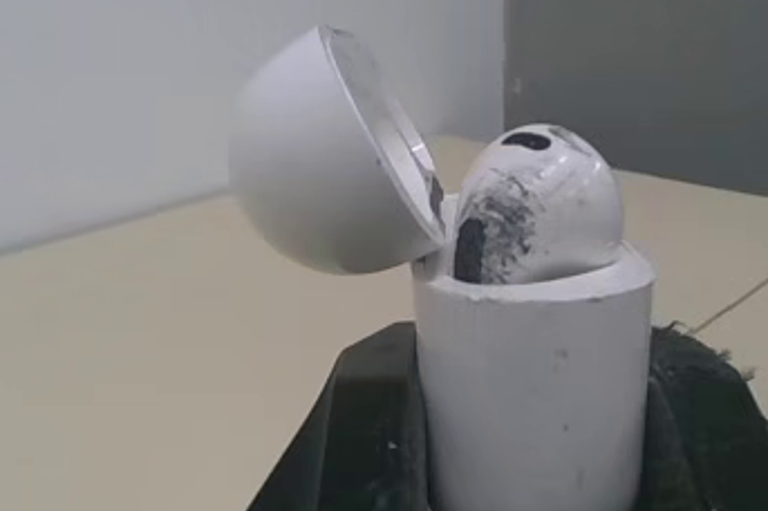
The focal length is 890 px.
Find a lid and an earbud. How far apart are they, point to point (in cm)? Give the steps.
Lid: at (332, 164), depth ≈ 7.0 cm
Earbud: at (540, 198), depth ≈ 7.2 cm
Gap across the image ≈ 1.7 cm
Depth gap = 7.2 − 7.0 = 0.2 cm
Straight-line distance = √(gap across the image² + depth gap²) = √(1.7² + 0.2²) = 1.7 cm
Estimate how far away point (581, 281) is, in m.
0.072
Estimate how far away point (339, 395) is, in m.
0.073
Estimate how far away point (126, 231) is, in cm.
58.8
